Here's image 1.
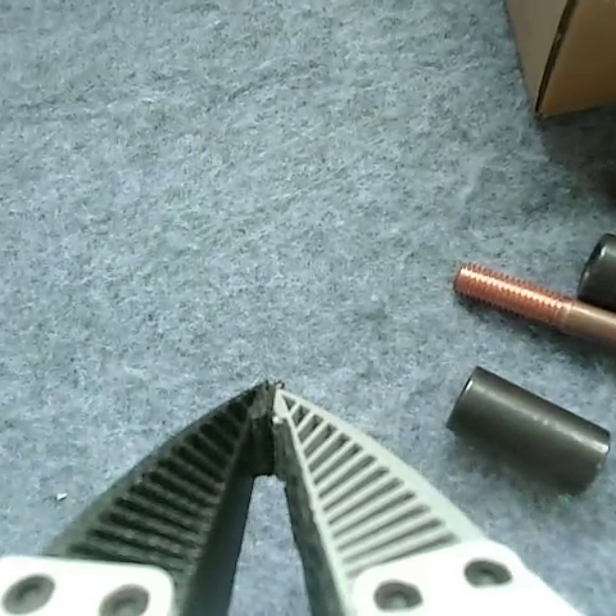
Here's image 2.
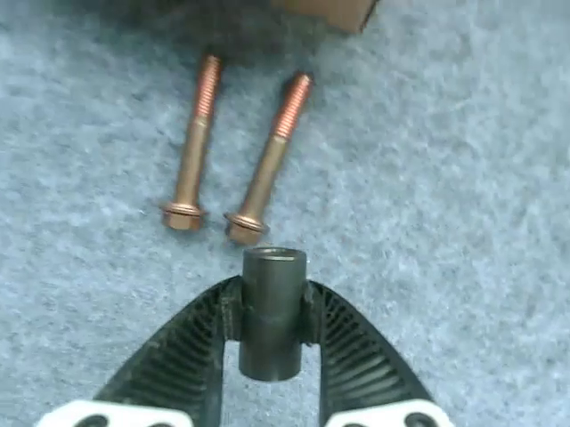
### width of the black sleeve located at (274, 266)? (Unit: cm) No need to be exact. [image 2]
The black sleeve located at (274, 266): about 2 centimetres.

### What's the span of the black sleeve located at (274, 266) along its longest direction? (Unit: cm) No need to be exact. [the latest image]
close to 4 centimetres

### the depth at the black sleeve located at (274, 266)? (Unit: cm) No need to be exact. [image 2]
Around 11 centimetres.

